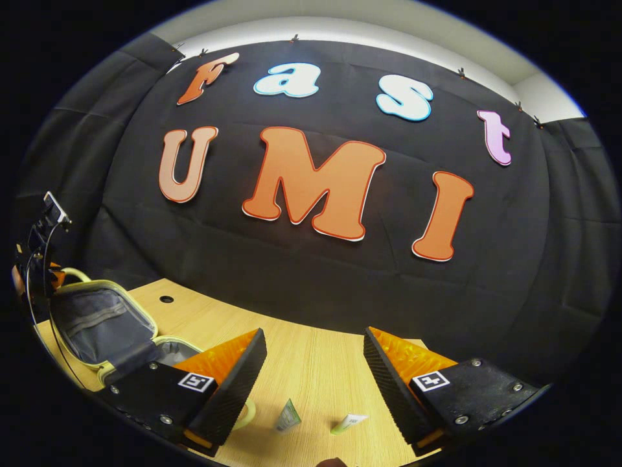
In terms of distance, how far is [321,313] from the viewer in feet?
2.143

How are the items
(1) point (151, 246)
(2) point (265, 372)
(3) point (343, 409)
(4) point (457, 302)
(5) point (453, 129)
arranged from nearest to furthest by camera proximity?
(3) point (343, 409) → (2) point (265, 372) → (5) point (453, 129) → (4) point (457, 302) → (1) point (151, 246)

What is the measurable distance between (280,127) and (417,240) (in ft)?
1.771

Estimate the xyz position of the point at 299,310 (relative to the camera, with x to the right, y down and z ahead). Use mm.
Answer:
(-36, 285, 662)

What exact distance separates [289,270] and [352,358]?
372 millimetres

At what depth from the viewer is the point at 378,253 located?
0.586 meters

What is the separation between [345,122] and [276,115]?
205mm

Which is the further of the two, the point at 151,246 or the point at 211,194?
the point at 151,246

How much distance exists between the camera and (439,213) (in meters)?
0.542

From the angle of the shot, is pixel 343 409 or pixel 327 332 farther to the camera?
pixel 327 332

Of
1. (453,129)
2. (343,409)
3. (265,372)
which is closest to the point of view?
(343,409)

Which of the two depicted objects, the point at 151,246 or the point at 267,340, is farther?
the point at 151,246

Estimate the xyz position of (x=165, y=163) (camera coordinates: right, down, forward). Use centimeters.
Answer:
(-52.5, -31.0, 61.1)

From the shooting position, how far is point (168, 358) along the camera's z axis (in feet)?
1.016

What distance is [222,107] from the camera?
566 mm

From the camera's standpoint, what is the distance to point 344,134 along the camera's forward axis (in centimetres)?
53.7

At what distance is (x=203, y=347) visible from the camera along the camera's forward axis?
438mm

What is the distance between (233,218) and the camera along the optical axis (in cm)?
61.4

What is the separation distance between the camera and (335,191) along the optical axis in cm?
55.6

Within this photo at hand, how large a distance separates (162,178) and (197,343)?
64.4 cm

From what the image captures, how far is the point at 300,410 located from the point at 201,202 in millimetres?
710

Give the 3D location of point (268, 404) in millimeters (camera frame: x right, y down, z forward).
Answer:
(-88, 399, 298)

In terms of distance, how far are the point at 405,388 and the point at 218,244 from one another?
675 mm
